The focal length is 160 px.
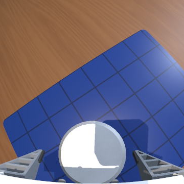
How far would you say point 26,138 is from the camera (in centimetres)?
28.6

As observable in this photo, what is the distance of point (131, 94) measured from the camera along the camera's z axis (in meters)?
0.289

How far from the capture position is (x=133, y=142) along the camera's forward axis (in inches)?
10.34

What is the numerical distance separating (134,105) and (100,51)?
0.129 m

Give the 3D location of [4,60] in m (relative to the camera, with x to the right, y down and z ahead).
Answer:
(-0.213, -0.078, 0.352)

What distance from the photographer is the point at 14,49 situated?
35.8 cm

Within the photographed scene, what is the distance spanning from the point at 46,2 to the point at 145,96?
1.192ft

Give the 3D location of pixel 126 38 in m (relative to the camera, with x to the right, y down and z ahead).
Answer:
(0.073, -0.113, 0.327)

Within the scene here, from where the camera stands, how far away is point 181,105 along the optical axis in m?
0.270

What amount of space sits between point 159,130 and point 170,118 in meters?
0.030

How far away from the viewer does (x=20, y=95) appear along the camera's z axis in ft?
1.037

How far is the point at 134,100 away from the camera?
285 millimetres

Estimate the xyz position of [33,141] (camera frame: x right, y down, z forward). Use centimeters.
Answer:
(-11.0, 9.3, 28.3)

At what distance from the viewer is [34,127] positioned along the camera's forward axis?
11.46 inches

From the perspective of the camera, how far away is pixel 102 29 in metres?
0.342
